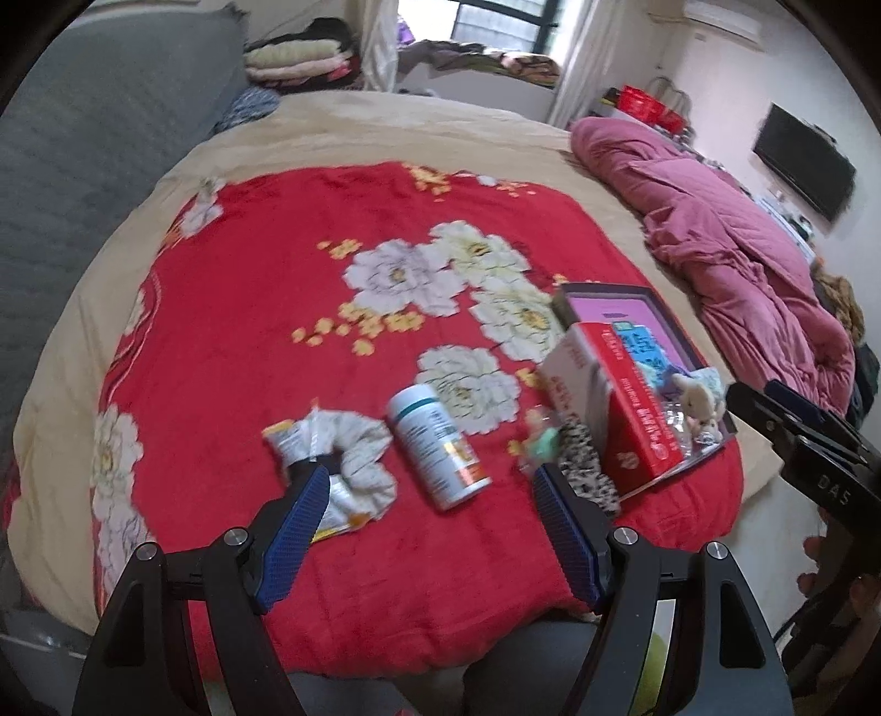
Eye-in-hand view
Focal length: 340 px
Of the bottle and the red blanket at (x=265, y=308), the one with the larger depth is the red blanket.
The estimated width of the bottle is 0.050 metres.
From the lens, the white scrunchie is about 0.271 metres away.
